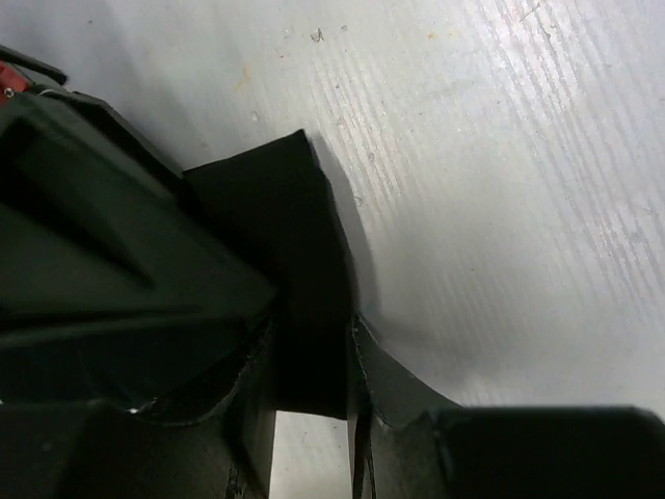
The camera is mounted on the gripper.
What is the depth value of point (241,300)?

127 mm.

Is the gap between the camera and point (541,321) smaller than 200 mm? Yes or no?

Yes.

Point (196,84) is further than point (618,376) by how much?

26 mm.

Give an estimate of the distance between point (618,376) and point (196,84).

177 mm.

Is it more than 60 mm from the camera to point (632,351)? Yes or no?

Yes.

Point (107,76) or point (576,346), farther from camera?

Point (107,76).

